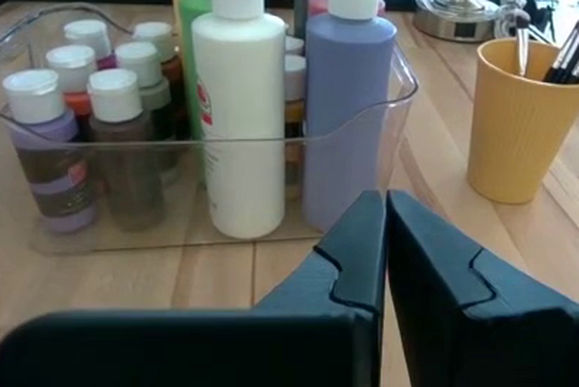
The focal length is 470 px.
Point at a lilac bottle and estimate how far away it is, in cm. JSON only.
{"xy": [349, 36], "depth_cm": 24.2}
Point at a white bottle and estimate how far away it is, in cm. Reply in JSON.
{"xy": [238, 34], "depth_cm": 22.9}
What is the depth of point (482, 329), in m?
0.055
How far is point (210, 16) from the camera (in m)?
0.236
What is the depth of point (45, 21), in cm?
33.5
